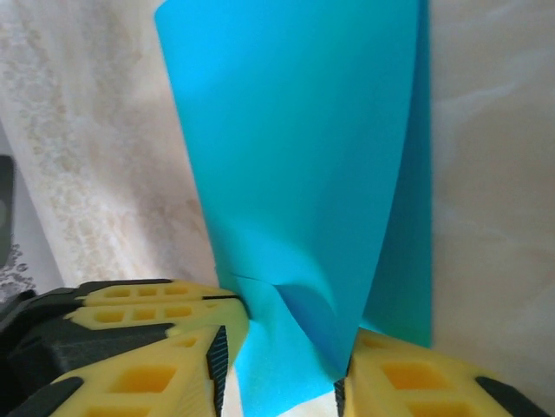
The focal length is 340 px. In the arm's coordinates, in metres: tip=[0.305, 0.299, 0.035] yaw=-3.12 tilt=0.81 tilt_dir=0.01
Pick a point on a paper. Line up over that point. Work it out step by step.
Paper: at (295, 156)
Going straight down, the gripper lands at: (326, 306)
Error right in the picture ≈ -0.015 m
Error up in the picture ≈ 0.044 m
Picture right, in the arm's axes = (cos(yaw), sin(yaw)) = (cos(-3.12), sin(-3.12)) = (-1.000, -0.022)
Picture up, in the arm's axes = (-sin(yaw), cos(yaw)) = (0.022, -1.000)
Move = error right * picture right + error up * picture up = -0.015 * (-1.000, -0.022) + 0.044 * (0.022, -1.000) = (0.016, -0.044) m
Goal = tip + move = (0.305, 0.299) + (0.016, -0.044) = (0.321, 0.255) m
Distance to move = sqrt(0.016^2 + (-0.044)^2) = 0.047 m
Lined up already (within 0.02 m)? 0.047 >= 0.02, so no
